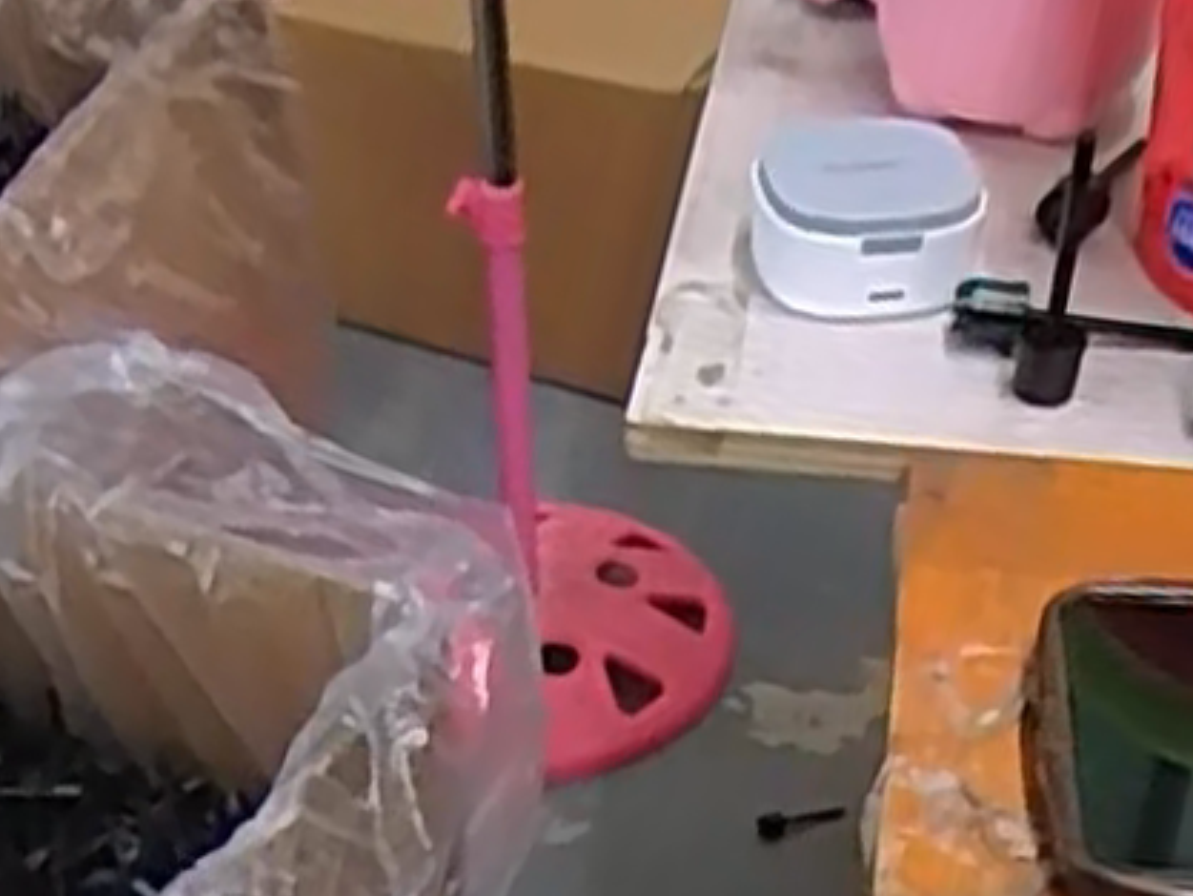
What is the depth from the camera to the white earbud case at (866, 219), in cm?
47.4
